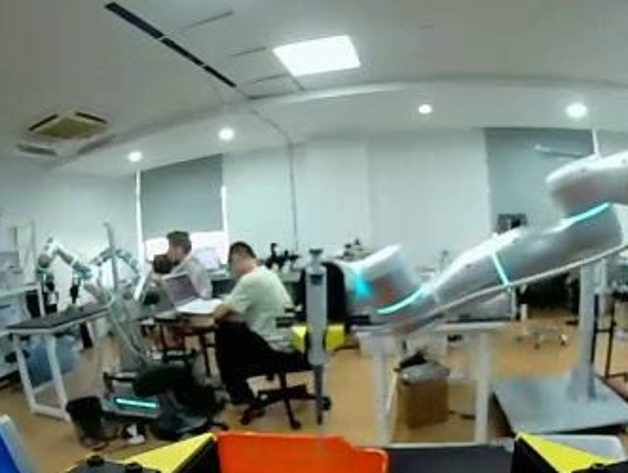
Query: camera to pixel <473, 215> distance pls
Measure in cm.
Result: Looks like 509.0 centimeters.
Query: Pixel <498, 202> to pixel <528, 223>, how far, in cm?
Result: Straight line: 51.2 centimeters.
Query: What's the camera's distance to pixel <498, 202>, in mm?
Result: Looks like 5011 millimeters.
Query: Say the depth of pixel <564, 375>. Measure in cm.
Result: 231.8 centimeters, roughly.
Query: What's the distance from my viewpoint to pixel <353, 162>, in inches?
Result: Estimated at 208.3 inches.
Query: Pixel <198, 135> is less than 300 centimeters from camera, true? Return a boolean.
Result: false
